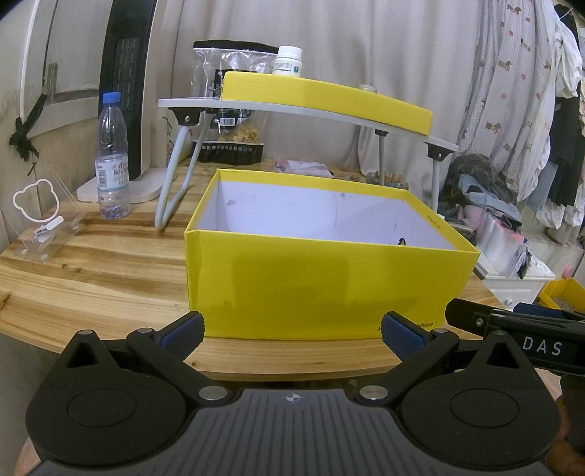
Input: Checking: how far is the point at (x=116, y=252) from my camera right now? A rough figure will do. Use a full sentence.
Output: In this image, the depth of the point at (x=116, y=252) is roughly 0.35 meters.
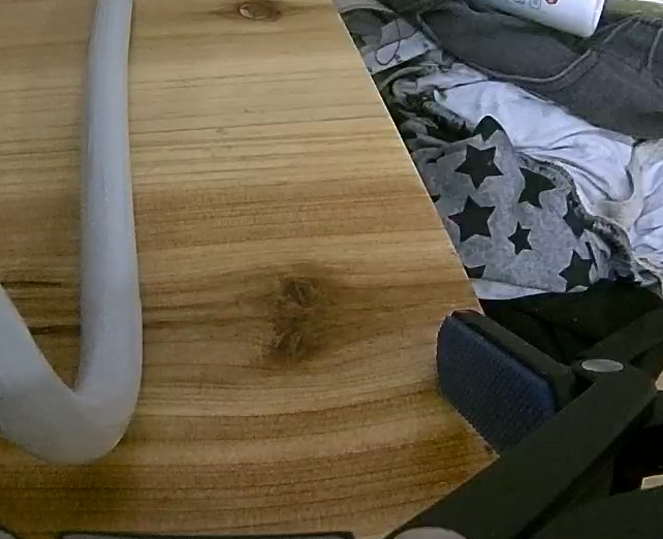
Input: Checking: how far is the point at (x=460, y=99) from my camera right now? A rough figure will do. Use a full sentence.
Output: In this image, the depth of the point at (x=460, y=99) is roughly 0.43 meters.
